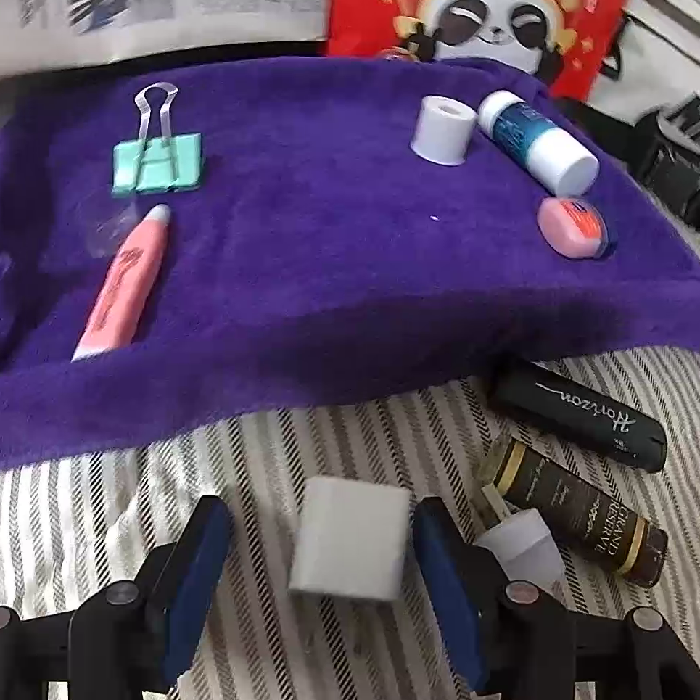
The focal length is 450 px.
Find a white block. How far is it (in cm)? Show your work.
Location: (349, 537)
Edges: (297, 532), (407, 546)
Apparent size = sqrt((407 - 297)**2 + (546 - 532)**2) = 111 px
Actual size ~ 2.8 cm
Depth = focal length * actual size / apparent size = 450 * 2.8 / 111 = 11.4 cm
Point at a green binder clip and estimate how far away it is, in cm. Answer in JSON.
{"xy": [159, 159], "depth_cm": 17.7}
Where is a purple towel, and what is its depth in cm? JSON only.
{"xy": [328, 268], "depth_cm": 16.6}
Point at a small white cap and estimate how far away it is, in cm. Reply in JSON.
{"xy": [522, 542], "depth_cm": 10.4}
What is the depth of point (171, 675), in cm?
6.4
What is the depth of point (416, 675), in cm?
10.4
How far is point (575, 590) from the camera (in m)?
0.116
